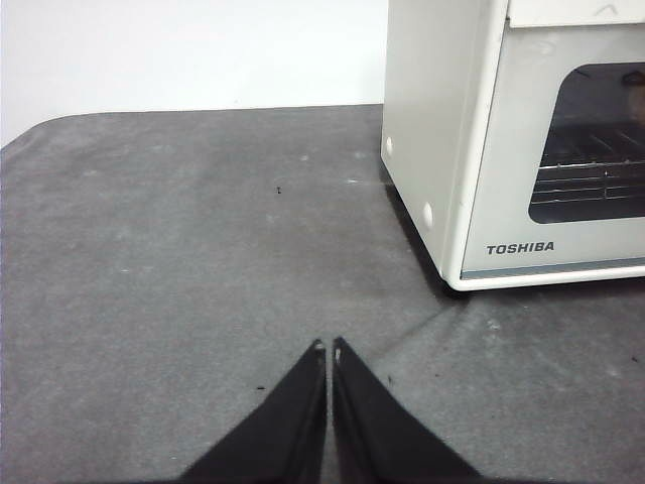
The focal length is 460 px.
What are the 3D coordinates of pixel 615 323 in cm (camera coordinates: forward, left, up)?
(29.8, -18.5, -5.2)

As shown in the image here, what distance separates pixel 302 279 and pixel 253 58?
430mm

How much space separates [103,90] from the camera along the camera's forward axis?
25.87 inches

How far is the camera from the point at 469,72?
22.5 centimetres

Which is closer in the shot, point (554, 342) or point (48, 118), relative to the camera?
point (554, 342)

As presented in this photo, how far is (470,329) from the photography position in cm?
29.5

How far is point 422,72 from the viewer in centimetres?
30.2

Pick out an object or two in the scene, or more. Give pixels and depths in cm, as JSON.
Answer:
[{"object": "oven", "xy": [443, 141], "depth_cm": 26.9}, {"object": "grey table", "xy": [182, 253], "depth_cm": 36.9}]

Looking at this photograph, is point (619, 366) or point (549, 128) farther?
point (619, 366)

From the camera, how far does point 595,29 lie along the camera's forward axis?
20.7cm

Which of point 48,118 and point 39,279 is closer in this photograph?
point 39,279

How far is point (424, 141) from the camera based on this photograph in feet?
1.012

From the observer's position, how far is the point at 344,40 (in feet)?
2.105

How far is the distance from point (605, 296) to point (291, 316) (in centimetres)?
21.7

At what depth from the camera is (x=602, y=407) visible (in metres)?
0.245

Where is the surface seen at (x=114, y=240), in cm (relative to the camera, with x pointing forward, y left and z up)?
(38.7, 18.1, 0.2)

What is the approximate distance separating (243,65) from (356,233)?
38.5 cm

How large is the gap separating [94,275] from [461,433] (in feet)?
0.912
